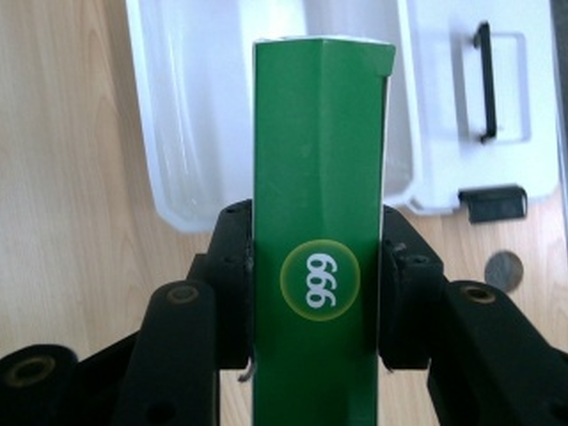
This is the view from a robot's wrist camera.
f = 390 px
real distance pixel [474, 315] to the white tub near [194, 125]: 32.6 centimeters
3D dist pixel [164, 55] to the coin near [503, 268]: 41.3 centimeters
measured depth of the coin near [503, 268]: 42.7 centimeters
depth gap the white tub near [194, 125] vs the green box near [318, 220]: 27.3 centimeters
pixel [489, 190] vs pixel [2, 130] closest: Pixel [2, 130]
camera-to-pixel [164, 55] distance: 34.7 centimeters
